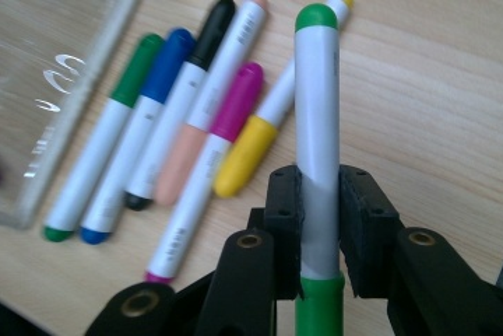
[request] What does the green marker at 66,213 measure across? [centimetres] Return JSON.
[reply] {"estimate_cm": 1.4}
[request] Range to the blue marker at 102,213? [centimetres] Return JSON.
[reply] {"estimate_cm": 17.0}
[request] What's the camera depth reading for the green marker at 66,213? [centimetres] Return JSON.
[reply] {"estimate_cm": 17.3}
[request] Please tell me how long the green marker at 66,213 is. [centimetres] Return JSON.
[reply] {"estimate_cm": 13.2}
